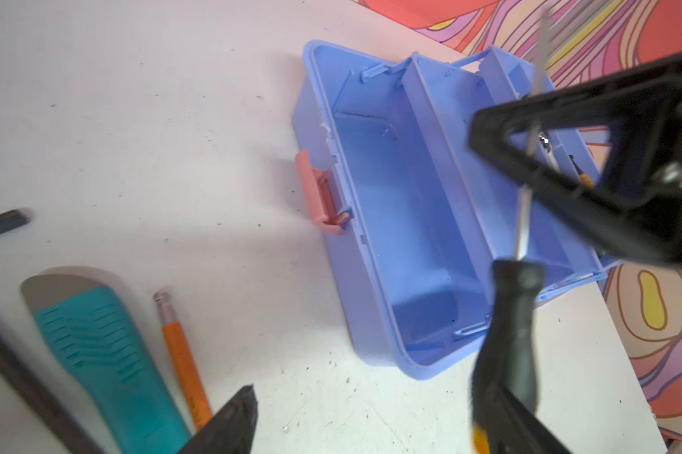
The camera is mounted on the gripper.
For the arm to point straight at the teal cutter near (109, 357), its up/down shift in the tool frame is 0.035 m down.
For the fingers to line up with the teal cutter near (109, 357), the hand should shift 0.144 m left.
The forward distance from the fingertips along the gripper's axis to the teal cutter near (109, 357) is 0.053 m.
